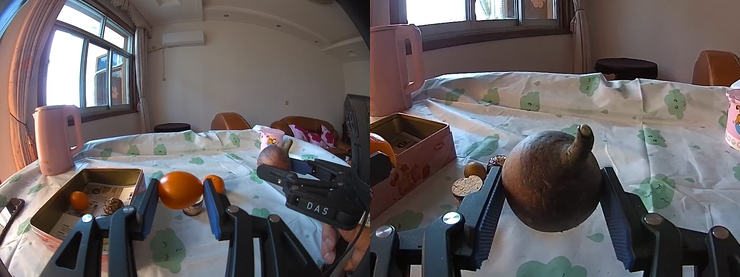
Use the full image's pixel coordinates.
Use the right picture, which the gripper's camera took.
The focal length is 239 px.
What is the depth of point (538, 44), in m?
2.062
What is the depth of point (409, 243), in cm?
6.3
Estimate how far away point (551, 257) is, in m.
0.163
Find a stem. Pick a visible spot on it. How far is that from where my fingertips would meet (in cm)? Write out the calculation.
Where the fingertips would meet: pixel (552, 176), depth ≈ 12.9 cm
Stem: pixel (554, 185), depth ≈ 9.1 cm
Forward = object depth - fingertip depth = 9.1 - 12.9 = -3.8 cm
Right of the fingertips ≈ 0.0 cm
Down from the fingertips ≈ -0.7 cm
Distance = √(forward² + right² + down²) = √((-3.8)² + 0.0² + (-0.7)²) = 3.9 cm
